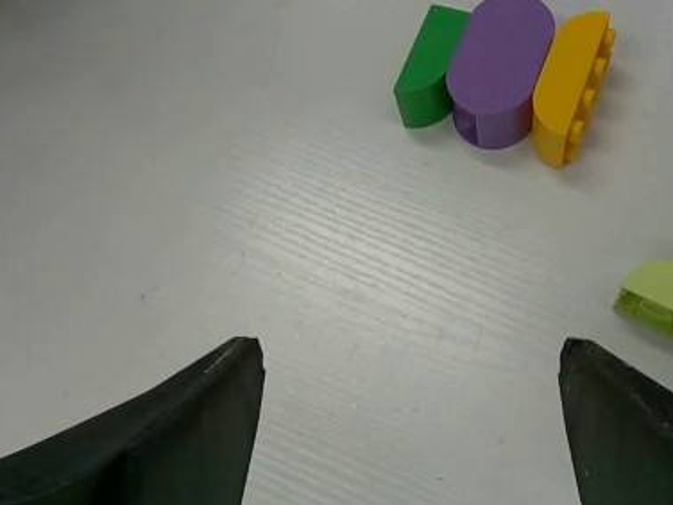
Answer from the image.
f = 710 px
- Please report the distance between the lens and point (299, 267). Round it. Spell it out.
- Twelve inches
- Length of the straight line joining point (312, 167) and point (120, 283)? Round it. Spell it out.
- Four inches
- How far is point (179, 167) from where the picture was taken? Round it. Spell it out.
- Fourteen inches
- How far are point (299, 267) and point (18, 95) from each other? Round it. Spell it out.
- Eight inches
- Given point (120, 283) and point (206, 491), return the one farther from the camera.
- Point (120, 283)
